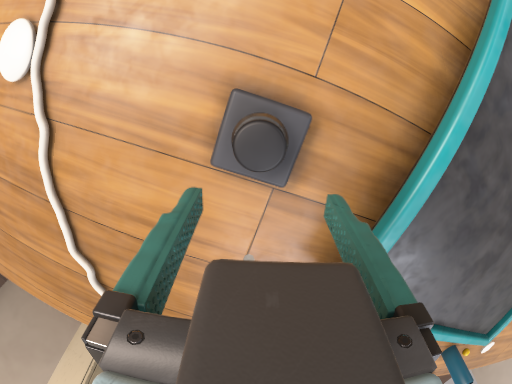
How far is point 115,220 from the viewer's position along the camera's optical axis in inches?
13.46

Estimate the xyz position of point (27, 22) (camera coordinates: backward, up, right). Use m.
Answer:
(-0.209, 0.243, -0.327)

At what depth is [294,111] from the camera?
0.255 m

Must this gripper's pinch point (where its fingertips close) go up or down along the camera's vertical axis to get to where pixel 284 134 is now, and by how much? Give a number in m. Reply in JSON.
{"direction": "up", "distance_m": 0.065}

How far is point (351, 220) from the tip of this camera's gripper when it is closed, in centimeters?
5.9

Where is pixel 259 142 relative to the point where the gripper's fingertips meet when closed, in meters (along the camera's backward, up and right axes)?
(-0.070, 0.053, -0.002)

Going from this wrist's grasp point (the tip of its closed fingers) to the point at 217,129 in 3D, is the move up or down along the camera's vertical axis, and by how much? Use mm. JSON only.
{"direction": "up", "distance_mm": 78}

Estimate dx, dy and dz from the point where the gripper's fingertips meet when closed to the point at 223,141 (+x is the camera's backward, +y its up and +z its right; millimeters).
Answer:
(-101, 60, -40)

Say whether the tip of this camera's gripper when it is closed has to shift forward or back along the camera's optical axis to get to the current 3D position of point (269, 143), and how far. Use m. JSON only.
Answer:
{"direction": "forward", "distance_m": 0.070}

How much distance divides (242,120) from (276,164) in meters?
0.058

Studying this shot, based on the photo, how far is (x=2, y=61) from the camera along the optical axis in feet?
0.728

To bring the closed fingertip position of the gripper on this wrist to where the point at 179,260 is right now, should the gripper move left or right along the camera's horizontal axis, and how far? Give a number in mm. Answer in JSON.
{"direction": "left", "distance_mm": 41}

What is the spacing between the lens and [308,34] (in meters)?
0.242

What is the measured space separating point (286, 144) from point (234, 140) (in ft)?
0.161

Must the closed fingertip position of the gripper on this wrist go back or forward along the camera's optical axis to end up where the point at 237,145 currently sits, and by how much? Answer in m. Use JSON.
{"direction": "forward", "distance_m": 0.072}

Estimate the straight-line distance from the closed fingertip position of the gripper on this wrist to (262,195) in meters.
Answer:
0.151

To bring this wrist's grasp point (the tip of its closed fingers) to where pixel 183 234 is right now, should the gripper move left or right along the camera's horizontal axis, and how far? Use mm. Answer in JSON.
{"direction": "left", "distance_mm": 41}

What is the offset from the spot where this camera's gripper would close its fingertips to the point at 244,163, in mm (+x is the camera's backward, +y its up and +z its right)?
(-79, 34, -17)

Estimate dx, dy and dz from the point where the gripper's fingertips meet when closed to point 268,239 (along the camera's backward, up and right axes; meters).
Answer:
(-0.177, -0.057, 0.011)

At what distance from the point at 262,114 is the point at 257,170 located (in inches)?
2.27
